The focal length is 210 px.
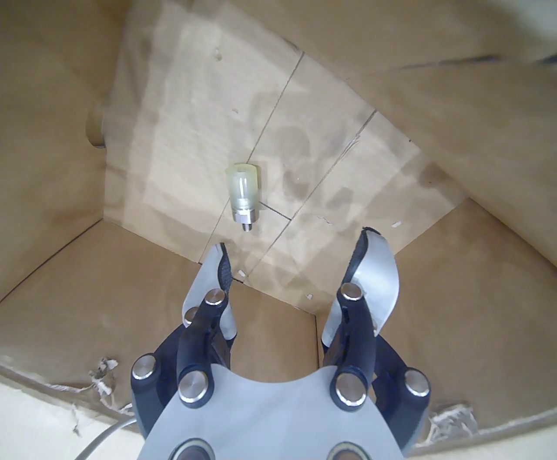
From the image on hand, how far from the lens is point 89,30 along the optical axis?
0.328 feet

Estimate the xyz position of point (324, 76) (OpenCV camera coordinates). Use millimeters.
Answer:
(33, -104, 134)

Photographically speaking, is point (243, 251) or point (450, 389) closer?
point (450, 389)

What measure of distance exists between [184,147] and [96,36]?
0.09 meters

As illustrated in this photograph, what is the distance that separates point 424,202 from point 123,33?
26.3 centimetres

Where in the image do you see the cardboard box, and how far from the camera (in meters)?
(64, 108), 0.115 meters

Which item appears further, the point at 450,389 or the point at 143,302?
the point at 143,302

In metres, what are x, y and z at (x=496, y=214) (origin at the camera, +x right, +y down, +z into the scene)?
(0.158, -0.013, 0.139)

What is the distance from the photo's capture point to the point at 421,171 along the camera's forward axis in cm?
16.6

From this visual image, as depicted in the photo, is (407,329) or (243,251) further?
(243,251)

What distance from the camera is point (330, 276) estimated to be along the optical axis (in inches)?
9.85

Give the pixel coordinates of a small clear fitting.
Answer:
(243, 192)

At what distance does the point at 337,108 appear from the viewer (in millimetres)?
145

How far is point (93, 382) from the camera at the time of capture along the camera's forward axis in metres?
0.14

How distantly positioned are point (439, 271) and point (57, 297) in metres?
0.31

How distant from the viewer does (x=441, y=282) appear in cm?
16.2

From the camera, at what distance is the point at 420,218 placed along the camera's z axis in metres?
0.19

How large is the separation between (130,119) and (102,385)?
196 mm

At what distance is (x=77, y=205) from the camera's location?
0.565ft
